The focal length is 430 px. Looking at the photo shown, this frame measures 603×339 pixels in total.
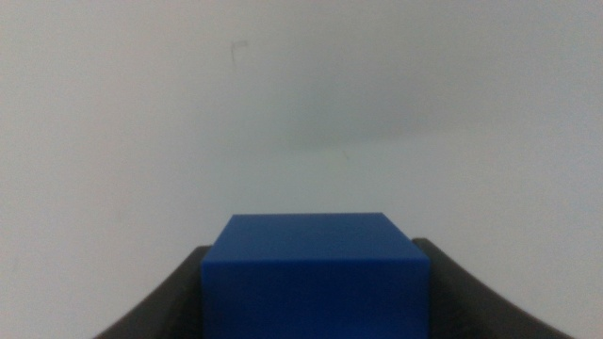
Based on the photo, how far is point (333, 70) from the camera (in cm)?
22.0

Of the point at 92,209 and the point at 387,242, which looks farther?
the point at 92,209

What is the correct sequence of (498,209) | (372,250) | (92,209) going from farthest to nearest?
(498,209) > (92,209) > (372,250)

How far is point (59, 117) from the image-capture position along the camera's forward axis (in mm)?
209

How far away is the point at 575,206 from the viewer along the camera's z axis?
237 millimetres

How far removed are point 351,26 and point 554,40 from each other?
11.1 cm

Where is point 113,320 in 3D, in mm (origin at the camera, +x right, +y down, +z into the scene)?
(-98, 76, 218)

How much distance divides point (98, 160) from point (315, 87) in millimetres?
114

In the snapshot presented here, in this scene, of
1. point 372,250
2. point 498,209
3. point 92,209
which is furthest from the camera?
point 498,209

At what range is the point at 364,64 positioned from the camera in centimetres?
22.2

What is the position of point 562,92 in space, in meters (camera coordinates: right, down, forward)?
(0.140, -0.043, 0.233)

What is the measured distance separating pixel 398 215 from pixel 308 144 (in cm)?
6.1

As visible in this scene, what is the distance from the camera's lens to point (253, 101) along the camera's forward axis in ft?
0.709

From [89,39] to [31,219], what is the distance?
9.3 cm

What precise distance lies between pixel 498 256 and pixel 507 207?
2.7cm

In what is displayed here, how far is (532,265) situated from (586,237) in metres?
0.035

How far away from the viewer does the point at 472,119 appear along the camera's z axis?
229mm

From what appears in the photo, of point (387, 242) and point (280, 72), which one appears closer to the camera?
point (387, 242)

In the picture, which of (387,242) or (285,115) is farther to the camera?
(285,115)

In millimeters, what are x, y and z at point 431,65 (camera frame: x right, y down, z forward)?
(66, -56, 225)

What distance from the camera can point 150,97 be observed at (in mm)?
212

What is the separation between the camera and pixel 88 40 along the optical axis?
208 mm

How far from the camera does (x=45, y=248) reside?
0.697 feet
